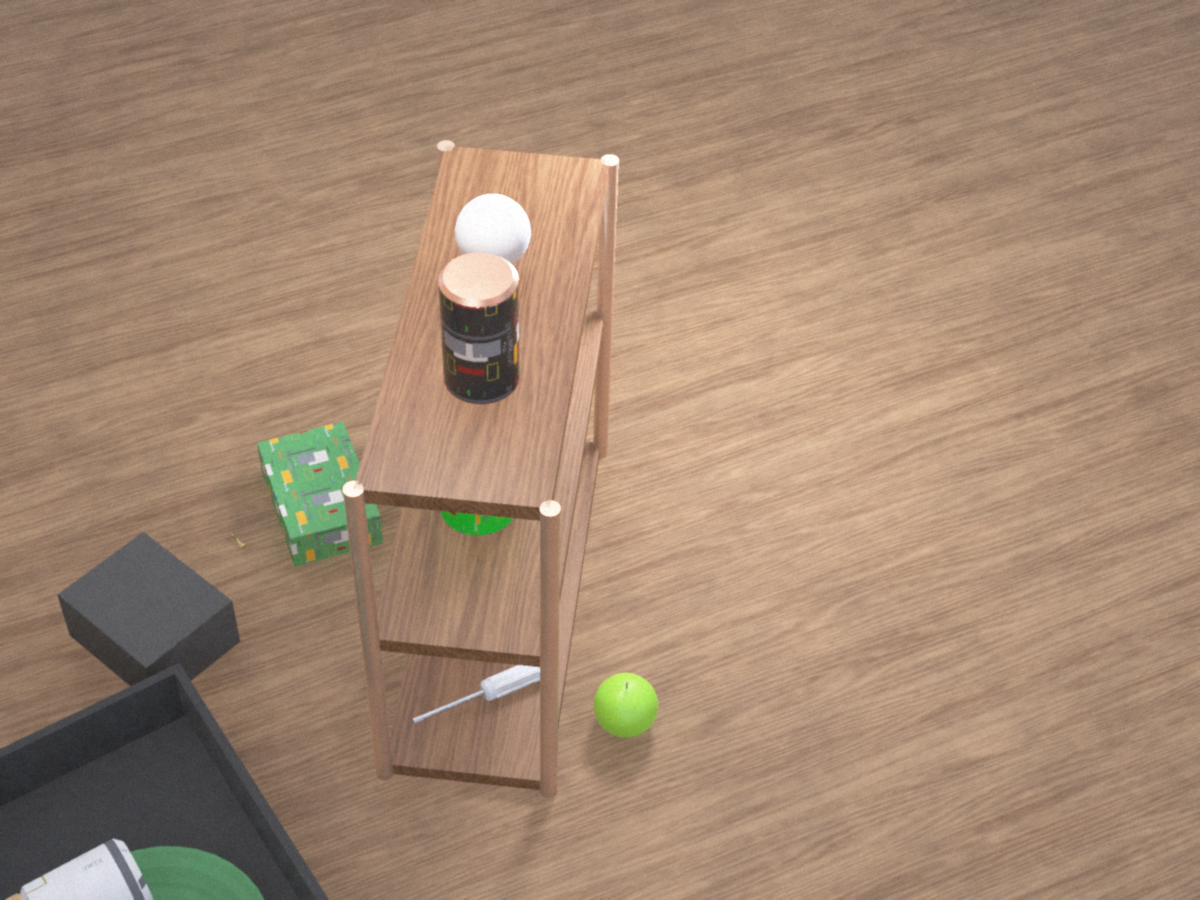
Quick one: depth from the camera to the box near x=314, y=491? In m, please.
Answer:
2.03 m from the camera.
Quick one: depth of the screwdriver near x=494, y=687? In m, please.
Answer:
1.87 m from the camera.
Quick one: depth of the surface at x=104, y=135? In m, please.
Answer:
2.52 m from the camera.
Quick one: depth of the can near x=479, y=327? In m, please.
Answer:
1.53 m from the camera.
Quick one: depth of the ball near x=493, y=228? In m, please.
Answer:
1.67 m from the camera.
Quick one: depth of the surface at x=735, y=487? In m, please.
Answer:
2.11 m from the camera.
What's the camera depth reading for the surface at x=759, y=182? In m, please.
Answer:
2.49 m from the camera.
